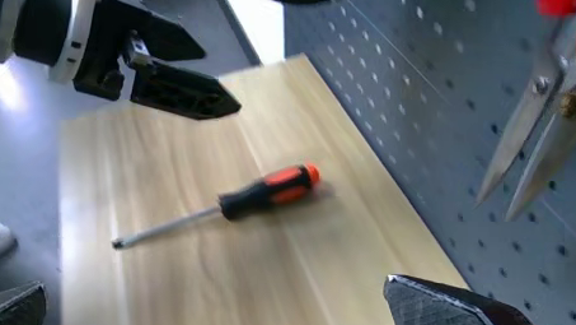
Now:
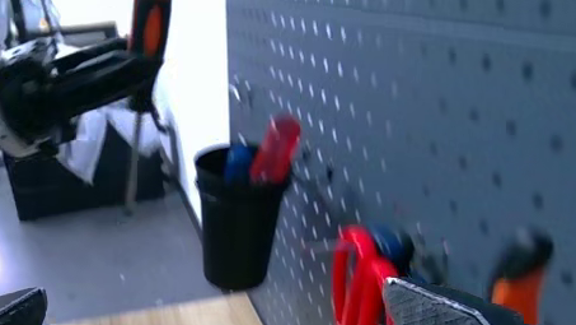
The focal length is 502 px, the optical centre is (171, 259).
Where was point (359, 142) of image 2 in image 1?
out of view
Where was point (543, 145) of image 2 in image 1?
out of view
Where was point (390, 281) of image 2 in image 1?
on the gripper
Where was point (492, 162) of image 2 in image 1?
out of view
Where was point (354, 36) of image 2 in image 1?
out of view
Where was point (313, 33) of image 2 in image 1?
out of view
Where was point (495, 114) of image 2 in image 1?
out of view
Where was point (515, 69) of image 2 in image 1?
out of view
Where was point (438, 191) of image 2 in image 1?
out of view
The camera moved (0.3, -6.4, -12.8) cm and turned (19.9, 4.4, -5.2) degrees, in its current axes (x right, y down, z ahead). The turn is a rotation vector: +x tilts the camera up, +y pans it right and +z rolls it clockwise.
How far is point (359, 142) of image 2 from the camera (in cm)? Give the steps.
Same point in image 1: out of view, so can't triangulate
Depth ≈ 33.6 cm
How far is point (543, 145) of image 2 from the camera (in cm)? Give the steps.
Same point in image 1: out of view, so can't triangulate
Depth ≈ 20.0 cm
